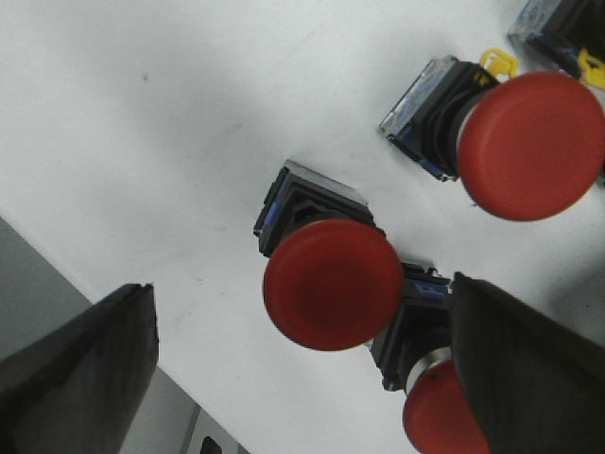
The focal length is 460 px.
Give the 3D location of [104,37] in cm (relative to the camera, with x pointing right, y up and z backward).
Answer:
(-7.3, 6.2, -17.1)

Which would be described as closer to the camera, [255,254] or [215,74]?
[215,74]

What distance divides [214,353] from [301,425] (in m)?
0.059

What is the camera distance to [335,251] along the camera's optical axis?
12.3cm

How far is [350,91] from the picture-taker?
0.606ft

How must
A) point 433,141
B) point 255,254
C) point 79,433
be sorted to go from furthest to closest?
point 255,254 > point 433,141 > point 79,433

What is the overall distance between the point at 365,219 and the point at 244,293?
0.239ft

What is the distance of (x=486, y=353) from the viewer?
9.6 centimetres

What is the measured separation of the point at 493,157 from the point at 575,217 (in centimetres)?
12.1

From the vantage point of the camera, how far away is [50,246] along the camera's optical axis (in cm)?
19.3

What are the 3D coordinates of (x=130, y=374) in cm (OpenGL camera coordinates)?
(-3.5, -3.5, -9.6)

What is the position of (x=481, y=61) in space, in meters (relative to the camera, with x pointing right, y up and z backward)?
(0.059, 0.048, -0.155)

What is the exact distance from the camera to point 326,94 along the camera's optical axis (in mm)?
184

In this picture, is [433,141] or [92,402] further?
[433,141]

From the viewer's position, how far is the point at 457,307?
0.111 meters

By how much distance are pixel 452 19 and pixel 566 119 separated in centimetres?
8.2

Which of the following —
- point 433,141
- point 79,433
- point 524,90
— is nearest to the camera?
point 79,433

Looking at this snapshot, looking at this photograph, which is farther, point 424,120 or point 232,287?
point 232,287

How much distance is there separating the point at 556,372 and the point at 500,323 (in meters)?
0.018

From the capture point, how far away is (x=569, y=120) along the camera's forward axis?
0.117m

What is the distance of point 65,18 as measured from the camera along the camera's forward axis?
0.168m

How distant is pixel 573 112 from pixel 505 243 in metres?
0.106

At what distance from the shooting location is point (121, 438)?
92 millimetres
